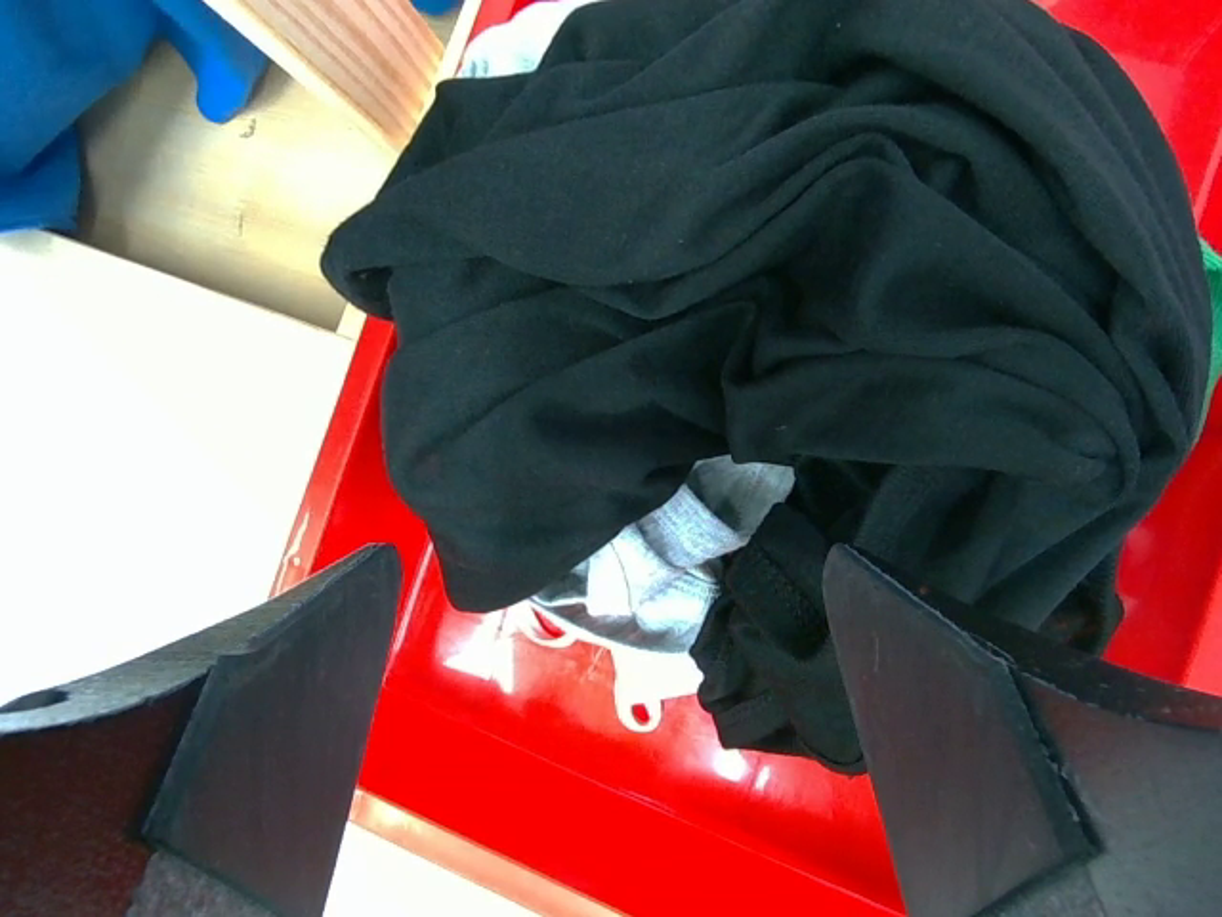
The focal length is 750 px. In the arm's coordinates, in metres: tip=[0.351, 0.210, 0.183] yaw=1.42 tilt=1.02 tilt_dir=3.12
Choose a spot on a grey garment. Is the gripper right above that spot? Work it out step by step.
Grey garment: pixel (642, 593)
Going straight down, the gripper lands at: (670, 566)
Error right in the image ≈ -0.010 m
Error up in the image ≈ -0.009 m
Image right, in the arm's axes = (cos(yaw), sin(yaw)) = (cos(1.42), sin(1.42)) = (0.150, 0.989)
Image up, in the arm's axes = (-sin(yaw), cos(yaw)) = (-0.989, 0.150)
Move = error right × image right + error up × image up = -0.010 × (0.150, 0.989) + (-0.009) × (-0.989, 0.150) = (0.007, -0.011) m
New position = tip + move = (0.351, 0.210) + (0.007, -0.011) = (0.358, 0.199) m
Distance to move = √(0.007² + (-0.011)²) = 0.013 m
Lined up (within 0.02 m)? 0.013 < 0.02, so yes
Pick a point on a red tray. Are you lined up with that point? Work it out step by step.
Red tray: pixel (499, 740)
Going straight down, the gripper lands at: (670, 566)
Error right in the image ≈ -0.086 m
Error up in the image ≈ -0.073 m
Image right, in the arm's axes = (cos(yaw), sin(yaw)) = (cos(1.42), sin(1.42)) = (0.150, 0.989)
Image up, in the arm's axes = (-sin(yaw), cos(yaw)) = (-0.989, 0.150)
Move = error right × image right + error up × image up = -0.086 × (0.150, 0.989) + (-0.073) × (-0.989, 0.150) = (0.059, -0.096) m
New position = tip + move = (0.351, 0.210) + (0.059, -0.096) = (0.410, 0.114) m
Distance to move = √(0.059² + (-0.096)²) = 0.113 m
Lined up (within 0.02 m)? 0.113 ≥ 0.02, so no
